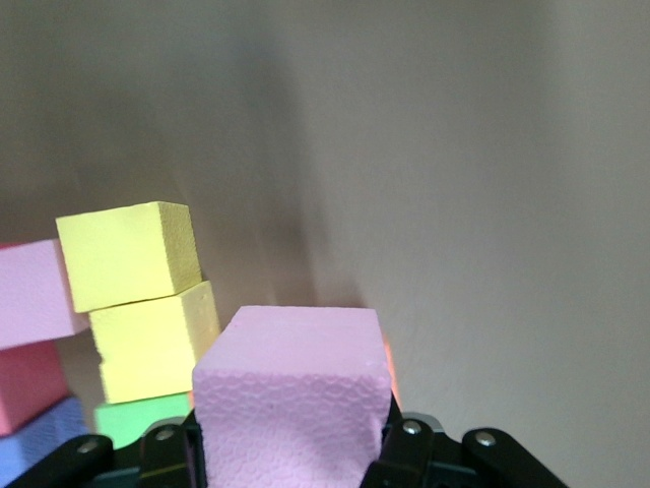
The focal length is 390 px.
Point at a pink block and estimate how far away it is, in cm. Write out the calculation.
Location: (291, 383)
Opposite edges: (195, 397), (390, 397)
Apparent size = 390 − 195 = 195 px
Actual size ≈ 5.8 cm
Distance from the camera = focal length × actual size / apparent size = 390 × 5.8 / 195 = 11.6 cm
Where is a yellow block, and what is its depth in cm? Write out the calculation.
Location: (127, 254)
Opposite edges: (121, 207), (138, 300)
Apparent size = √((138 − 121)² + (300 − 207)²) = 95 px
Actual size ≈ 5.7 cm
Distance from the camera = focal length × actual size / apparent size = 390 × 5.7 / 95 = 23.4 cm
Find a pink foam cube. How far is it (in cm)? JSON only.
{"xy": [33, 380], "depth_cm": 27.2}
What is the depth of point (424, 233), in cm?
29.9
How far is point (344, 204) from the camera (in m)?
0.298
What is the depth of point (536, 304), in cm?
30.1
